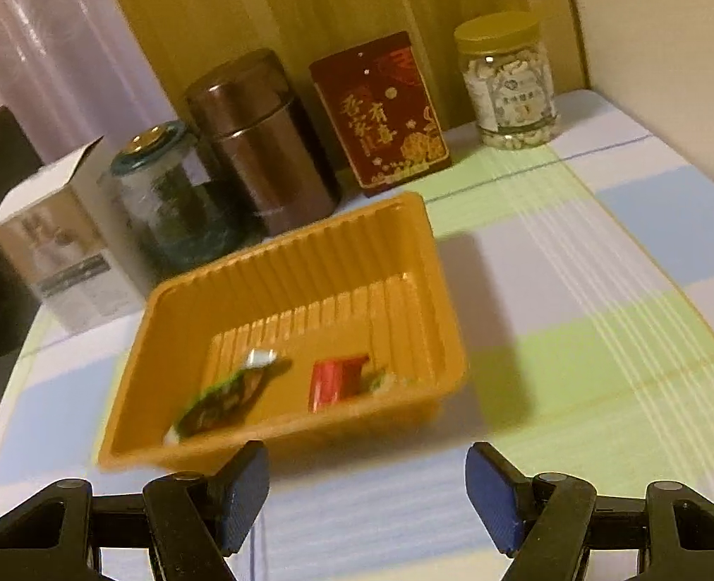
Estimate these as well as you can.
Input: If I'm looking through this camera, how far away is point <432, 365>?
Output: The depth is 38.4 cm.
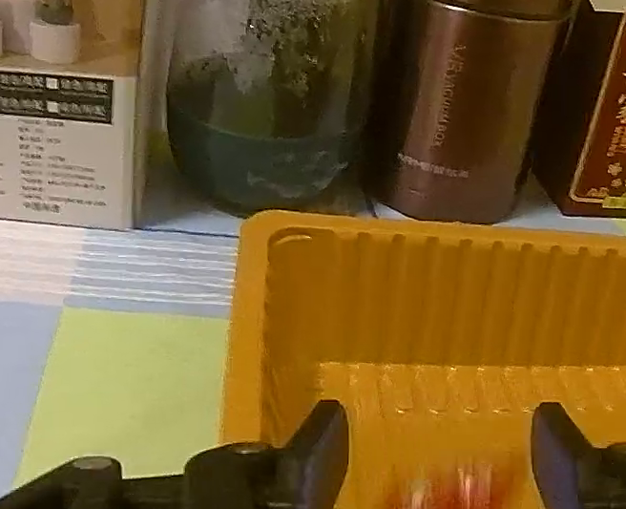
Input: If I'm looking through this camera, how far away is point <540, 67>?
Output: The depth is 40.6 cm.
